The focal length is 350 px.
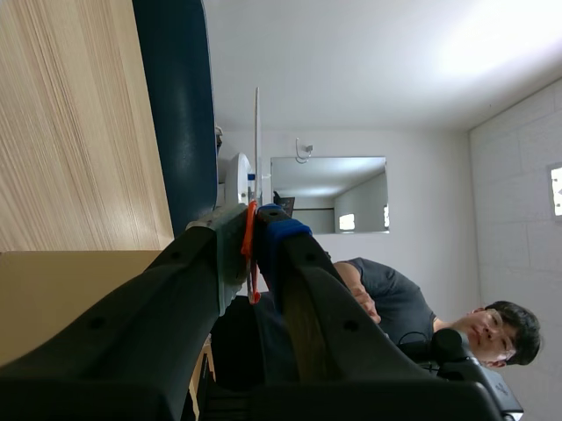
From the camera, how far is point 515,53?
1653 millimetres

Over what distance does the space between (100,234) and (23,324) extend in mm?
188

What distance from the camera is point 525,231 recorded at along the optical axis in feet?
7.00

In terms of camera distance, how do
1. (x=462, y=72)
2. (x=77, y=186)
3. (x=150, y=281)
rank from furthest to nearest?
1. (x=462, y=72)
2. (x=77, y=186)
3. (x=150, y=281)

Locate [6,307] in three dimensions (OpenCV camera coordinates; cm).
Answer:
(-14.3, 5.1, 17.3)

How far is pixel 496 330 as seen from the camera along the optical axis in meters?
0.95

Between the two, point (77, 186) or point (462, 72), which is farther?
point (462, 72)

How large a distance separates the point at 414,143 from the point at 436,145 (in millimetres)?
177

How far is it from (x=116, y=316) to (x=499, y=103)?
2.67 m

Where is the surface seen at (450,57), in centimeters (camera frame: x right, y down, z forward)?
(82.5, -76.3, 171.0)

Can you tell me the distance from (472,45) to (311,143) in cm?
136.9

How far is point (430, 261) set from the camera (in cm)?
265.8

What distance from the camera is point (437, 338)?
3.126 feet

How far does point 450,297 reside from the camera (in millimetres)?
2630

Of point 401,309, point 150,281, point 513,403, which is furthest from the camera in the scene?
point 401,309

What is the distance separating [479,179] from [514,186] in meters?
0.39

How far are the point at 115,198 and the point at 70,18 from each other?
17.4 centimetres

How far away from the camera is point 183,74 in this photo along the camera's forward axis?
528 millimetres

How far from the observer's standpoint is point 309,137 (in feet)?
9.06

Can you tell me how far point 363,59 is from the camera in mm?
1743

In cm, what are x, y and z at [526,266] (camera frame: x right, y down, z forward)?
(150.8, 36.3, 212.7)

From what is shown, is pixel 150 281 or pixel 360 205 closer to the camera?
pixel 150 281

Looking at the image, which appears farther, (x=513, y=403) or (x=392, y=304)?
(x=392, y=304)
